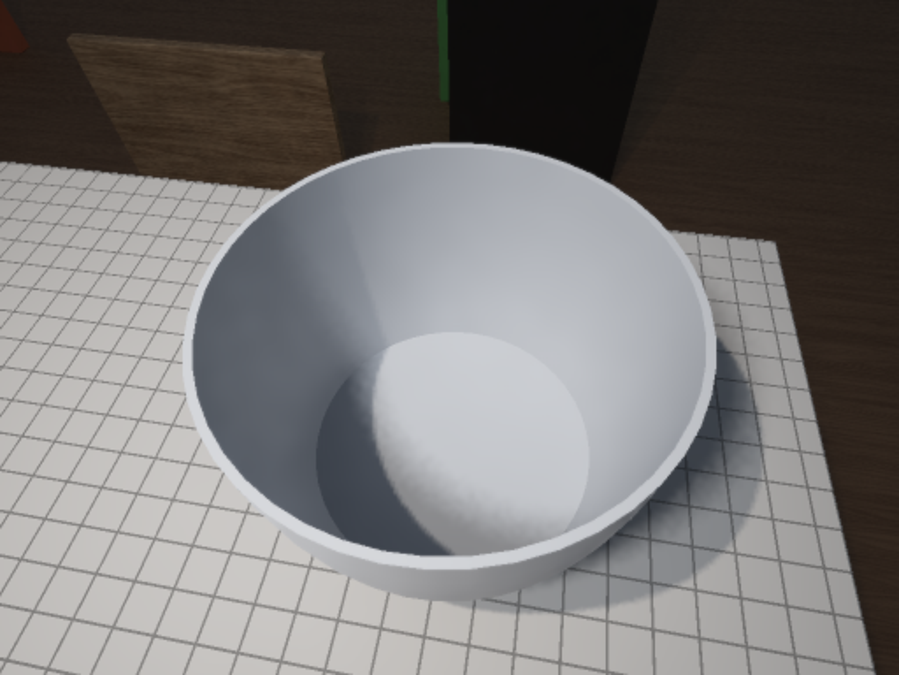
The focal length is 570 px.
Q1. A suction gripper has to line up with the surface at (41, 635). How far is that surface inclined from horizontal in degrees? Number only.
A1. 0

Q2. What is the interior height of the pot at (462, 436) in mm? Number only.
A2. 115

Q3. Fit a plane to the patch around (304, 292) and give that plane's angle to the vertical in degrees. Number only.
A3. 8

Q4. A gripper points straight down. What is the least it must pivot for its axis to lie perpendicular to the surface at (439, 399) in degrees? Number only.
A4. 0

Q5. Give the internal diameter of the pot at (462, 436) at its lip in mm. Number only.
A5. 178

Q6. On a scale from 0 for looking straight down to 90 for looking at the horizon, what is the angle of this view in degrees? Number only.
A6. 36

